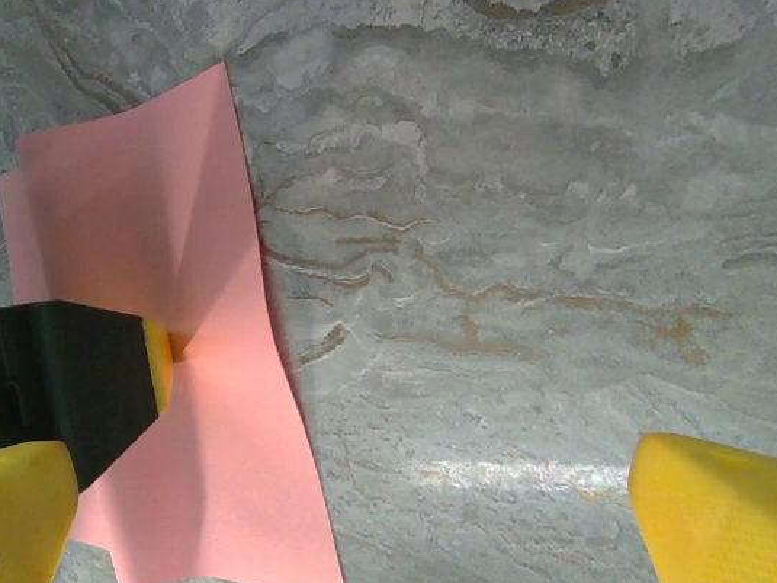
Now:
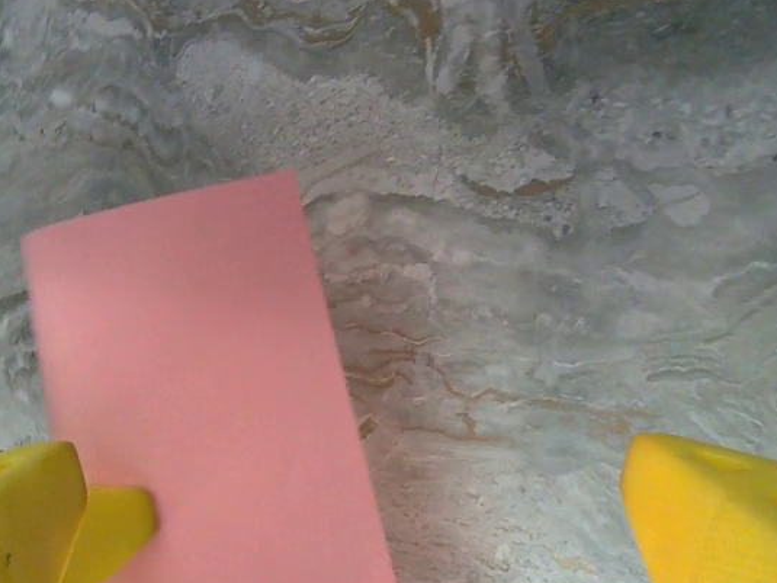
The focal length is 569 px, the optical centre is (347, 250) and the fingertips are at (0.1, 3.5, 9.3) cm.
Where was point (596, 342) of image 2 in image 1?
[651, 218]
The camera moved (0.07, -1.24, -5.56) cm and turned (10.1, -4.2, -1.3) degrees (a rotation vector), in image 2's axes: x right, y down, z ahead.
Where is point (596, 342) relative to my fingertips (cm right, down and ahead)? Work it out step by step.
Same point in image 1: (651, 218)
Lens distortion: small
With the camera's turn undone = (651, 218) rotated by (-10.1, 4.2, 1.3) degrees = (709, 327)
Shift in x = 709 − 596 = 113 px
Pixels from centre = 709 − 347 = 362 px
Depth = (focal length × move right − pixels from centre × move ahead) ÷ shift = (569 × 0.07 − 362 × (-5.56)) ÷ 113 = (39.83 − (-2012.72)) ÷ 113 = 2052.55 ÷ 113 = 18.2 cm
Right of the camera = (x − centre x) × depth ÷ focal length = (596 − 347) × 18.2 ÷ 569 = 8.0 cm
Down from the camera = (y − centre y) × depth ÷ focal length = (342 − 250) × 18.2 ÷ 569 = 2.9 cm
Offset = (right, down, depth) − fingertips = (8.0, 2.9, 18.2) − (0.1, 3.5, 9.3) = (7.9, -0.6, 8.9) cm
Is that point where the fingertips would close? no
